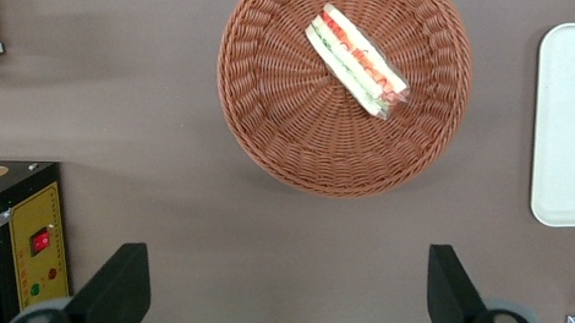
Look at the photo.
Is it false that the sandwich is smaller than the basket seen at x=263, y=118 in real life?

No.

Which of the sandwich or the basket seen at x=263, y=118 would throw a shadow covering less area if both stood equally far from a single light?

The sandwich.

